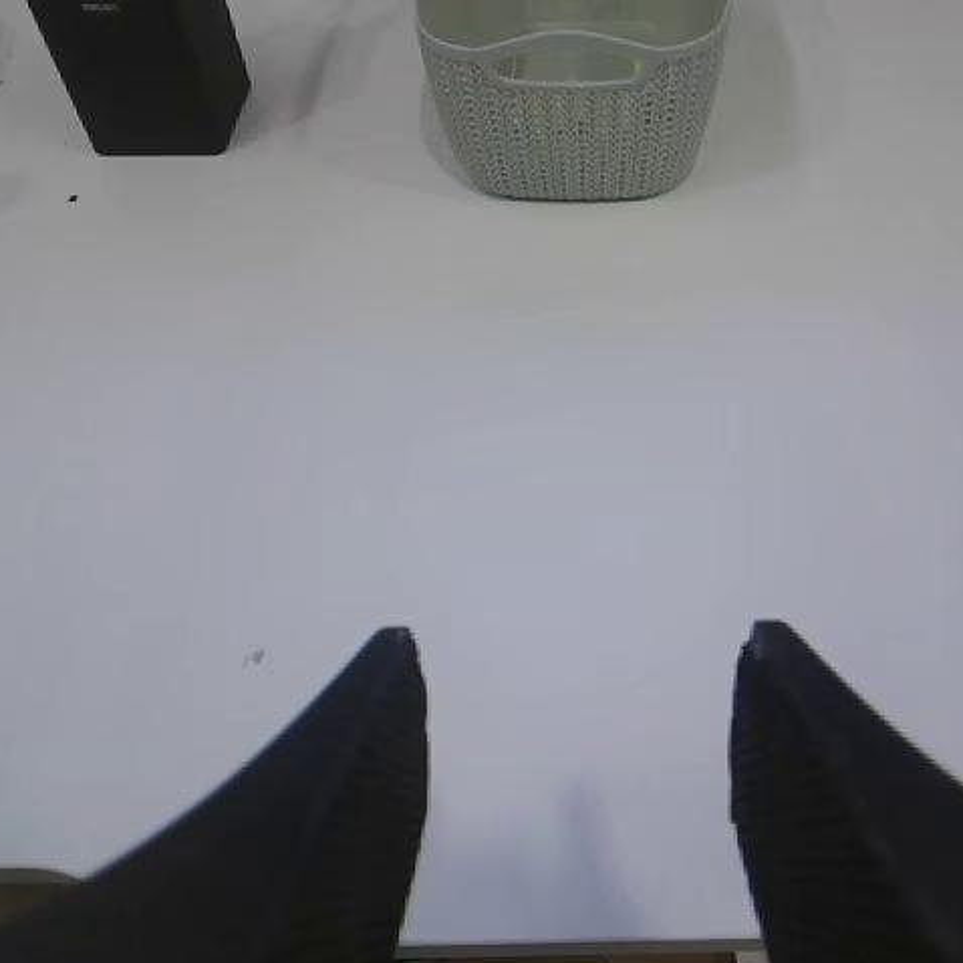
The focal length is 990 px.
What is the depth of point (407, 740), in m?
0.105
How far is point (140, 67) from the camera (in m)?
0.517
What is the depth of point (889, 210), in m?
0.511
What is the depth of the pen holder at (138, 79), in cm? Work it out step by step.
Actual size ≈ 10.0 cm
Edge pixels: (61, 78), (248, 78)
Size in the image = 248 − 61 = 187 px
Depth = focal length × actual size ÷ size in the image = 990 × 10.0 ÷ 187 = 52.9 cm
